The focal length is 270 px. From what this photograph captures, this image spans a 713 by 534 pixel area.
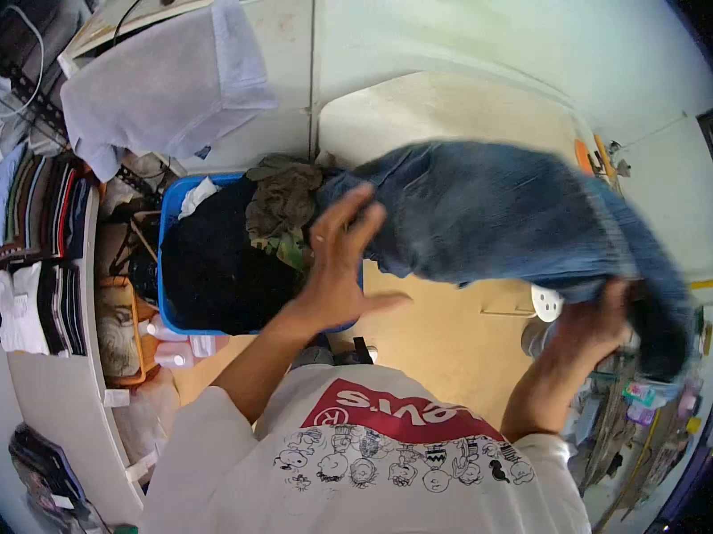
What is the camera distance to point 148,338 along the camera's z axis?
2.608 ft

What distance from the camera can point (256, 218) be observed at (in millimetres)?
575

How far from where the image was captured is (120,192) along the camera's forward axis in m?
0.634

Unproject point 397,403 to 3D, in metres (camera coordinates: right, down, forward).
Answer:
(0.046, 0.148, 0.269)

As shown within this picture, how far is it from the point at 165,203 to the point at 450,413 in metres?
0.764

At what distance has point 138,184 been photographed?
628mm

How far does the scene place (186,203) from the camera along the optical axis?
647mm

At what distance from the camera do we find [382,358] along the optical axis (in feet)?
4.439

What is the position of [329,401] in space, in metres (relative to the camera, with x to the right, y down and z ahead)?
(-0.024, 0.130, 0.241)

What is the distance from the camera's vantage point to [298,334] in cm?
31.3

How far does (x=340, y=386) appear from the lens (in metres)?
0.277

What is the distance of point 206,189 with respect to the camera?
62.5 centimetres

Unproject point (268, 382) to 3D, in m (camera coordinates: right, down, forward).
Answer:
(-0.109, 0.148, 0.312)
